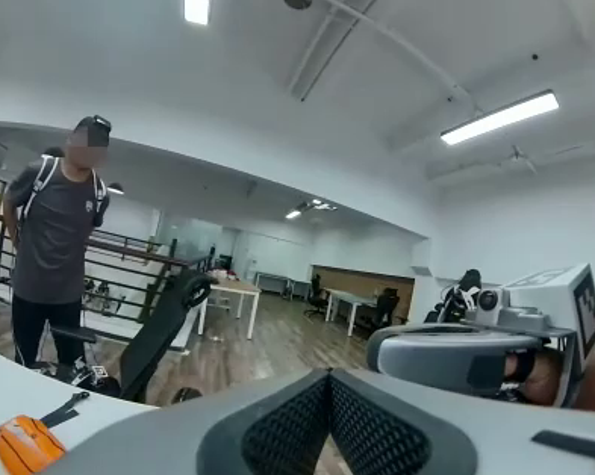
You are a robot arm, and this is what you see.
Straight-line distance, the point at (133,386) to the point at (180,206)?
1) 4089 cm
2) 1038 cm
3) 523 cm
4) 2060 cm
3)
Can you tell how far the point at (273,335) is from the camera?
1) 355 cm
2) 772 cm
1)
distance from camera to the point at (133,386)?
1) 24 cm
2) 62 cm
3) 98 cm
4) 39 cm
2)
